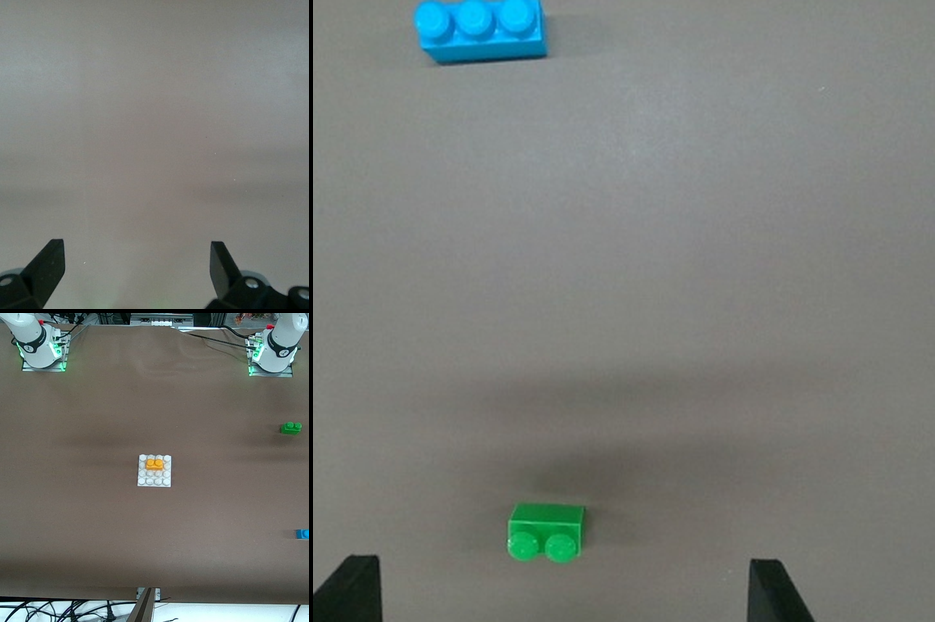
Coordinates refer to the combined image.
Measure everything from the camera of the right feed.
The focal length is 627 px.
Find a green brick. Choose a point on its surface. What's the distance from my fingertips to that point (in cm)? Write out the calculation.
Where the fingertips would meet: at (567, 573), depth ≈ 16.4 cm
Green brick: at (546, 531), depth ≈ 53.7 cm
Forward = object depth − fingertip depth = 53.7 − 16.4 = 37.3 cm
Right of the fingertips ≈ -4.2 cm
Down from the fingertips ≈ 10.4 cm
Straight-line distance = √(forward² + right² + down²) = √(37.3² + (-4.2)² + 10.4²) = 38.9 cm
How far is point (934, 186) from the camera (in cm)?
52.1
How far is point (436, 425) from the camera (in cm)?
56.9
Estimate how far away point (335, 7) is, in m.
0.509
